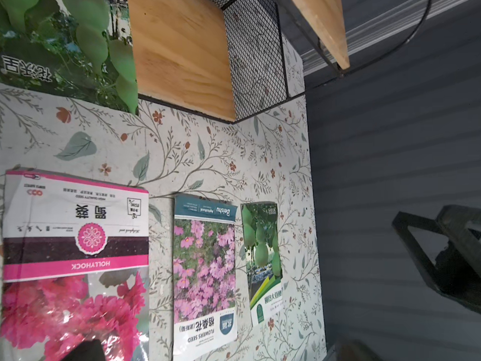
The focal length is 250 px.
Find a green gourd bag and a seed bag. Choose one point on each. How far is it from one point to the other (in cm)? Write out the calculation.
Green gourd bag: at (52, 42), depth ~ 18.2 cm
Seed bag: at (75, 224), depth ~ 19.8 cm
Offset across the image ~ 12.5 cm
Depth offset = 19.8 - 18.2 = 1.6 cm
Straight-line distance = sqrt(offset across the image**2 + depth offset**2) = sqrt(12.5**2 + 1.6**2) = 12.6 cm
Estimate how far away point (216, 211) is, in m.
0.326
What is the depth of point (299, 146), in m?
0.580
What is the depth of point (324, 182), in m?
0.677
